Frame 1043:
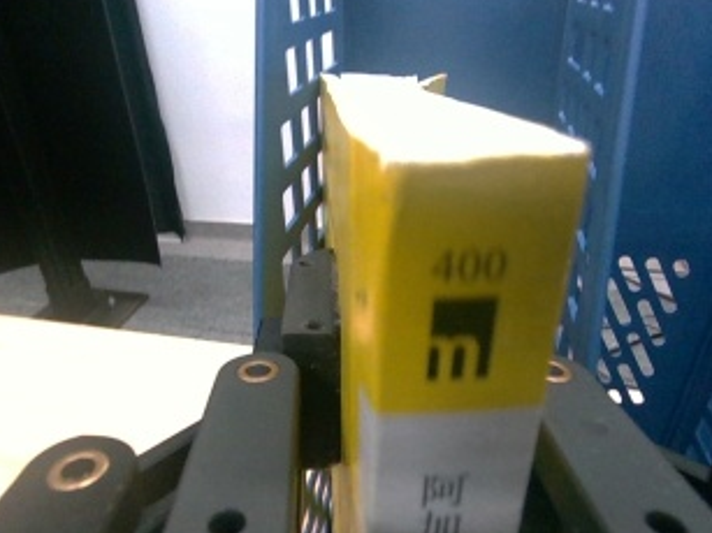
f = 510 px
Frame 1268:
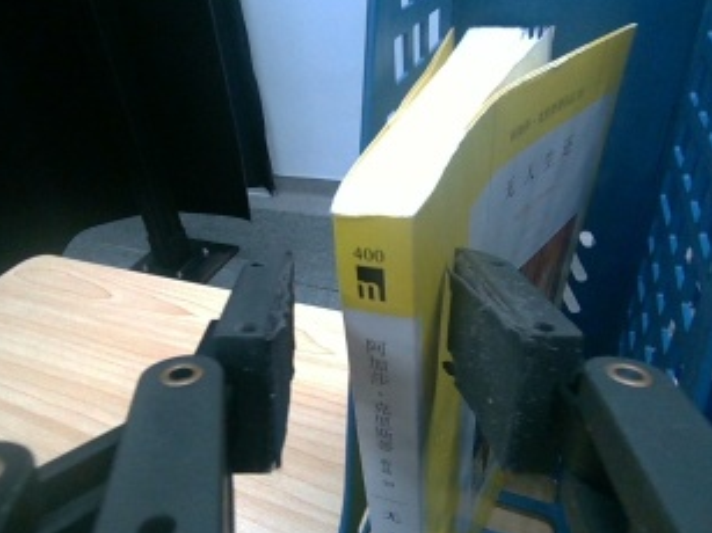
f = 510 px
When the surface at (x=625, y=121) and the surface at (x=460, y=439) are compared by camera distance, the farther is the surface at (x=625, y=121).
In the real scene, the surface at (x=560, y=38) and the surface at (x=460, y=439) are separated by 147 mm, point to point.
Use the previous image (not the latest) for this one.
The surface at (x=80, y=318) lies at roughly 1519 mm from the camera.
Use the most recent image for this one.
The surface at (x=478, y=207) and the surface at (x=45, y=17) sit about 1515 mm from each other.
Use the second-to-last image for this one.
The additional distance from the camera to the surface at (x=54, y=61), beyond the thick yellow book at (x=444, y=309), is 1136 mm.
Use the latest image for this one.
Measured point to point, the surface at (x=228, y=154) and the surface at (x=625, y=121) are 1301 mm apart.
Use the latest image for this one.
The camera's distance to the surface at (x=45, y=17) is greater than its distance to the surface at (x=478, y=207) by 1107 mm.
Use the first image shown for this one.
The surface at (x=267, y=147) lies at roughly 130 mm from the camera.
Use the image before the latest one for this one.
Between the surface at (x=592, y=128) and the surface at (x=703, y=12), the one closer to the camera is the surface at (x=592, y=128).
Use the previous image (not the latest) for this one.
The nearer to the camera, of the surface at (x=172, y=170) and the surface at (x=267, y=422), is the surface at (x=267, y=422).
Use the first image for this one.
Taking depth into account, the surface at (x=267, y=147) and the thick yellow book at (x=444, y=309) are 97 mm apart.
